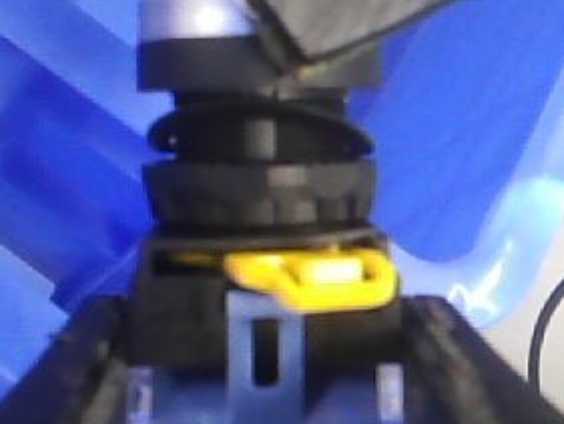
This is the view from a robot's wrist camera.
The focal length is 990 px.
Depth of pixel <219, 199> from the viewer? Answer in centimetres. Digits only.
11.5
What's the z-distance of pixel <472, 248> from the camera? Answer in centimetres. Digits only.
23.3
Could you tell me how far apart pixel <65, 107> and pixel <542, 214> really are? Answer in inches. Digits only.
4.6
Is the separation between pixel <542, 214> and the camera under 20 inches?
yep
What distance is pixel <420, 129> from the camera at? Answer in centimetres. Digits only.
35.0
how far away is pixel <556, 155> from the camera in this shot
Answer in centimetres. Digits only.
25.4
